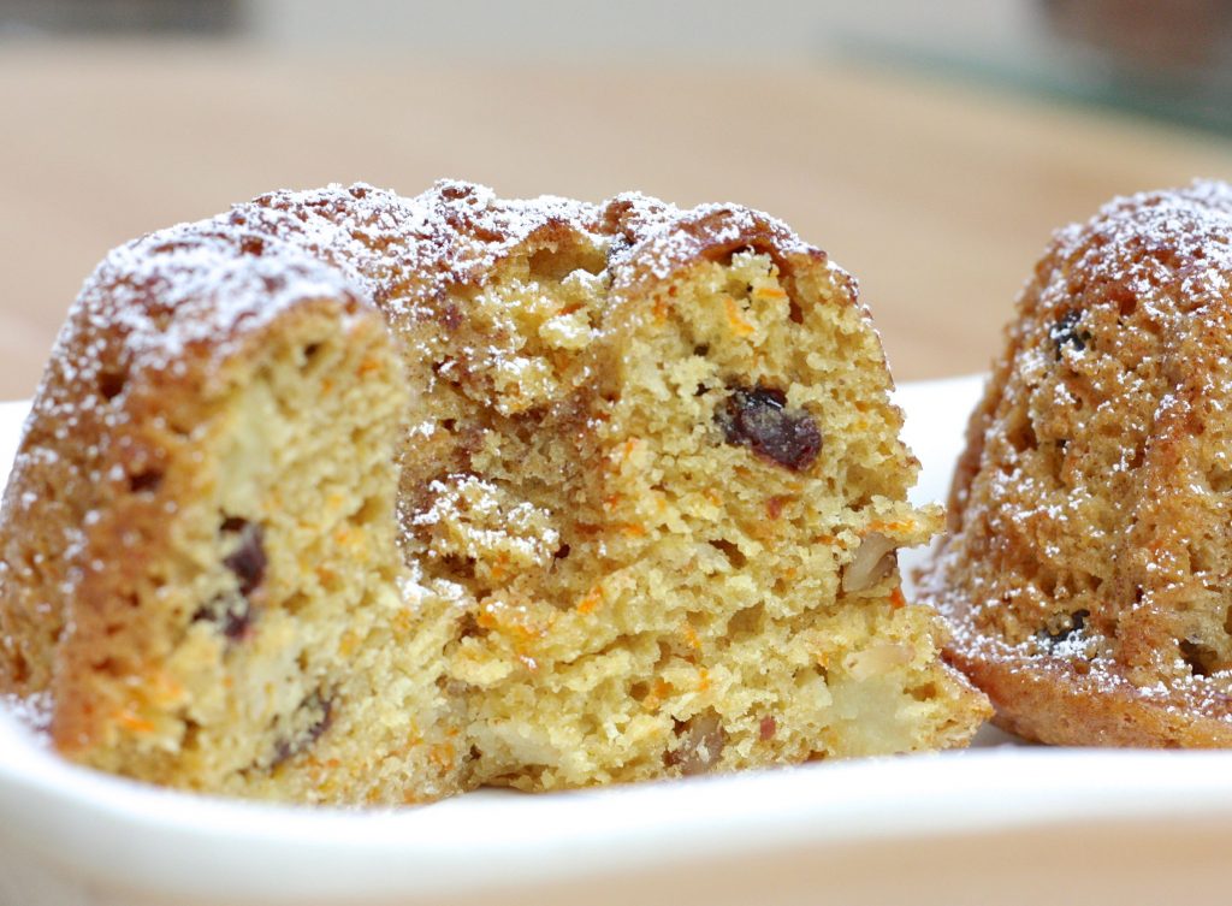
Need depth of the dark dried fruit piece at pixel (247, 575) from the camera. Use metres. ~0.222 metres
